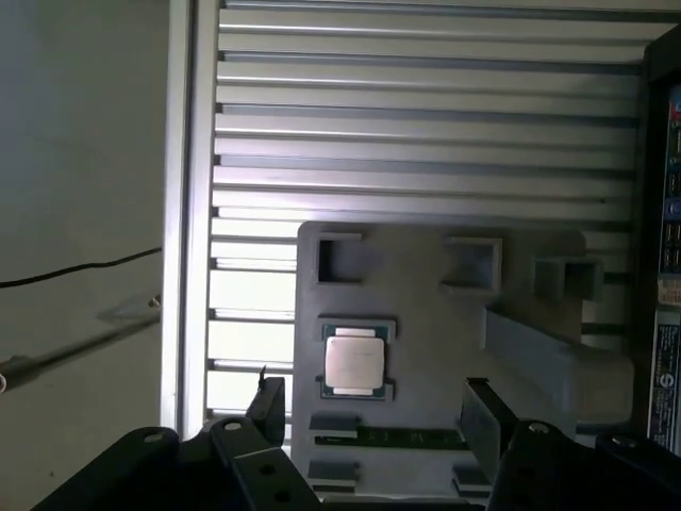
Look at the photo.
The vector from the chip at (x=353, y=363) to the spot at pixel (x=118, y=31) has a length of 128.6 centimetres.
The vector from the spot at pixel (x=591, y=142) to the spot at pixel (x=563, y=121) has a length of 2.6 centimetres.
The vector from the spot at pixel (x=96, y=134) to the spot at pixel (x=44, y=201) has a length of 24.2 centimetres.
